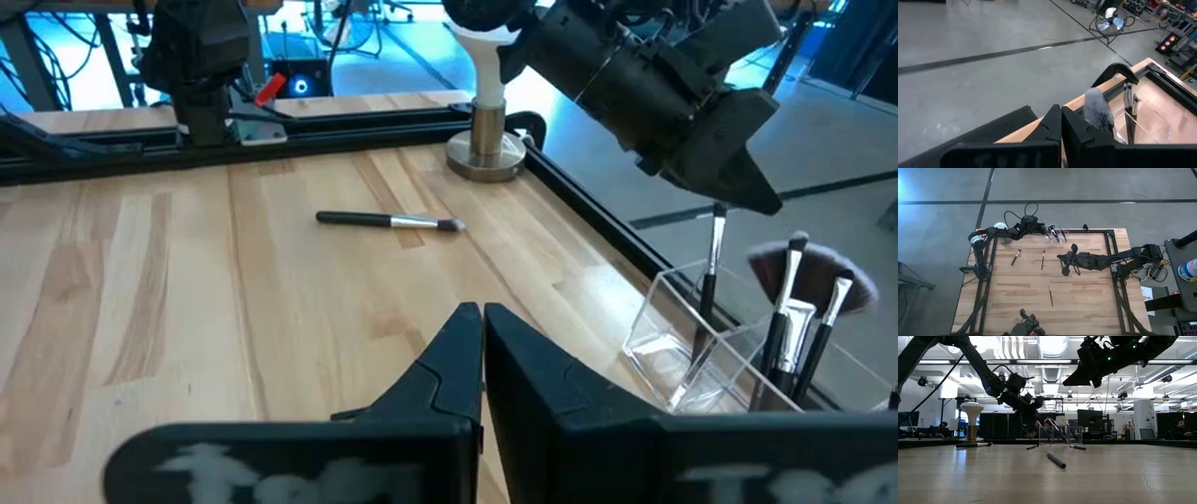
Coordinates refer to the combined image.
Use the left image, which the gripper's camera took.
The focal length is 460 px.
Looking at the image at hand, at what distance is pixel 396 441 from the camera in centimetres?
3.4

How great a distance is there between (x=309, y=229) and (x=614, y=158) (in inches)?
97.09

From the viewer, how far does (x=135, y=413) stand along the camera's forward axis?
0.277 metres

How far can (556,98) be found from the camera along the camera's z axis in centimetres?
329.2

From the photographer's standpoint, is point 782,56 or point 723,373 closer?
point 723,373

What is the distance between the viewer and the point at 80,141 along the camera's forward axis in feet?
1.580

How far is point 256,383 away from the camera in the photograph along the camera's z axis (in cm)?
30.2

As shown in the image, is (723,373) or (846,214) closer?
(723,373)

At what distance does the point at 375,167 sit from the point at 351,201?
0.259 feet

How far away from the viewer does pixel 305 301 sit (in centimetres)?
36.4

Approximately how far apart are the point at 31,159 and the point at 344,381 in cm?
40.3

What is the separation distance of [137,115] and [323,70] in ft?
5.165

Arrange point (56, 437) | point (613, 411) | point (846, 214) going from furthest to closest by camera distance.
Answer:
point (846, 214), point (56, 437), point (613, 411)

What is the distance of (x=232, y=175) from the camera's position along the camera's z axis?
0.499 metres

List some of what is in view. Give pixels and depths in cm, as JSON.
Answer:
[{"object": "holder", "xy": [701, 349], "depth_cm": 29.2}, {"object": "black frame rail", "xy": [589, 210], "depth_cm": 49.4}]

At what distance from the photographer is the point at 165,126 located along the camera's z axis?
1.743 ft

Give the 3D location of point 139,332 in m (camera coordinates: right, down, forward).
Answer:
(-0.219, 0.060, 0.323)

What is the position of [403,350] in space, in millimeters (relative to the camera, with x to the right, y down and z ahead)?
(-32, 75, 336)
